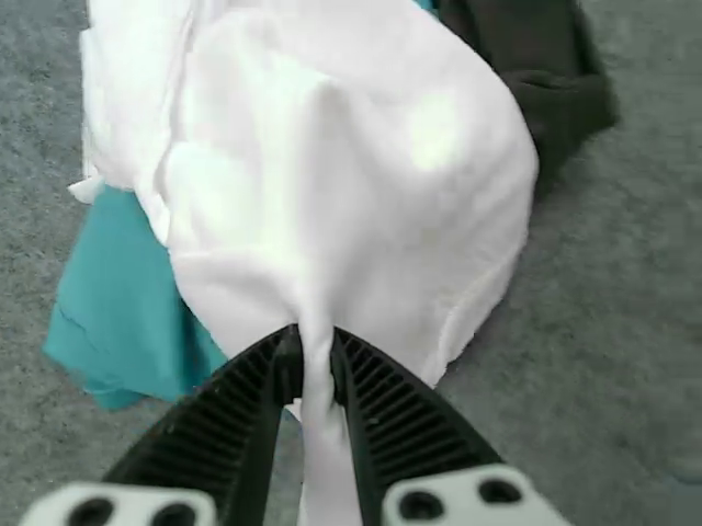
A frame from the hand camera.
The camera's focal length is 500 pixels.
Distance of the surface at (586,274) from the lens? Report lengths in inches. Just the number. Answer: 10.0
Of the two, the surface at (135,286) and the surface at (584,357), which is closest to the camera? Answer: surface at (135,286)
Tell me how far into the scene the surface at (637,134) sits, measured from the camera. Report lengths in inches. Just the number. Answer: 9.9
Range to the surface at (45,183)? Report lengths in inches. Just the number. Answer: 10.2
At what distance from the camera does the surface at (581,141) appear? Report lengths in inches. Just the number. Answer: 9.1
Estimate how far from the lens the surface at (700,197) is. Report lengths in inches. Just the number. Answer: 9.9
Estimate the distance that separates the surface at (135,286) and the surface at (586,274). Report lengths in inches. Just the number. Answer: 8.5
